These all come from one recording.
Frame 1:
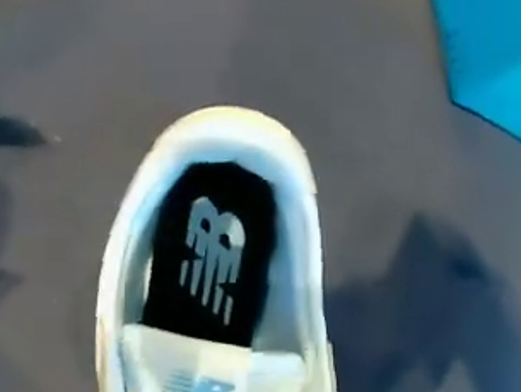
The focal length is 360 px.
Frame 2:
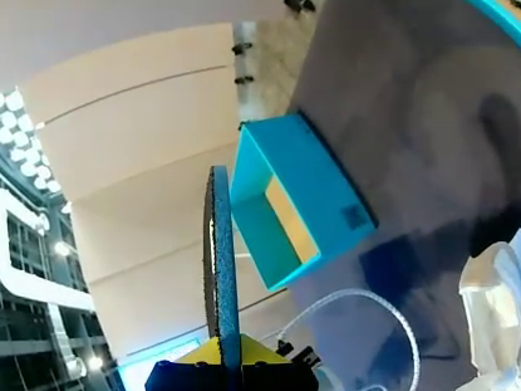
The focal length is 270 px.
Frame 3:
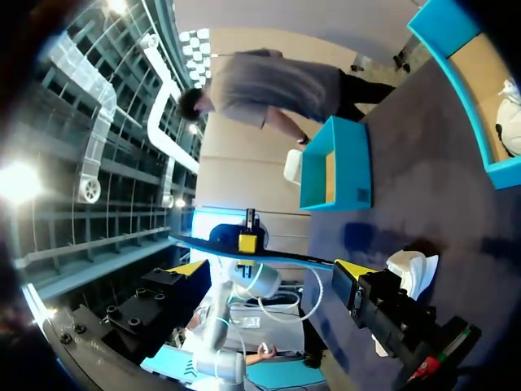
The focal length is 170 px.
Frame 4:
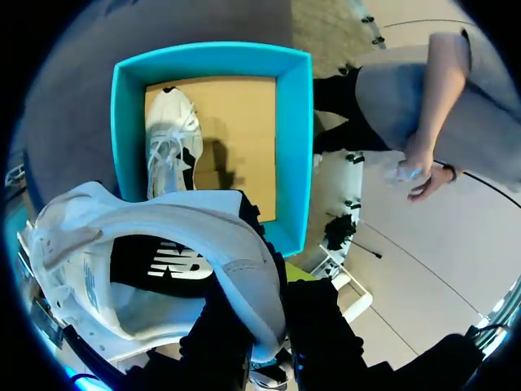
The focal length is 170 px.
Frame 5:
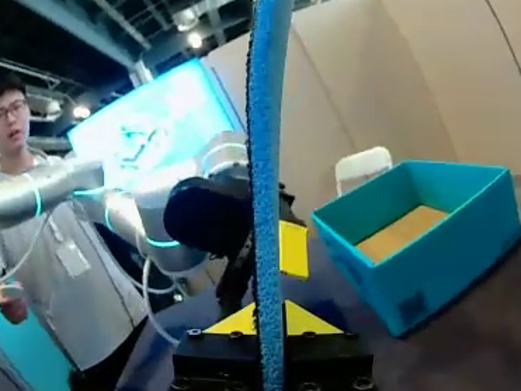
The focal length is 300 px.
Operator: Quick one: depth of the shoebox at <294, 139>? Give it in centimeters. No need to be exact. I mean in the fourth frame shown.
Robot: approximately 29 centimetres
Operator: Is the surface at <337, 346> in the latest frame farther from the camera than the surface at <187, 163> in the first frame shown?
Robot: no
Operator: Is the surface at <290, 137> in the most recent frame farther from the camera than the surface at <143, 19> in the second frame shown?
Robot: yes
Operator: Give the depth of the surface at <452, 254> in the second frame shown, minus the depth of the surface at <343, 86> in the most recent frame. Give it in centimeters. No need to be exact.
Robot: -162 centimetres
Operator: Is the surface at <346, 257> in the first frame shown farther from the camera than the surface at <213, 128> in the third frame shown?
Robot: no
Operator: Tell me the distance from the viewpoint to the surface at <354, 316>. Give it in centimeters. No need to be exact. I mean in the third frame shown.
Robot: approximately 8 centimetres
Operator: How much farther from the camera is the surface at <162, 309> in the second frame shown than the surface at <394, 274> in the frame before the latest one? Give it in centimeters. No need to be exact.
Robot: 60 centimetres
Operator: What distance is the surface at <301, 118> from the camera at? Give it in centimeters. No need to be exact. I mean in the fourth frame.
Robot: approximately 26 centimetres
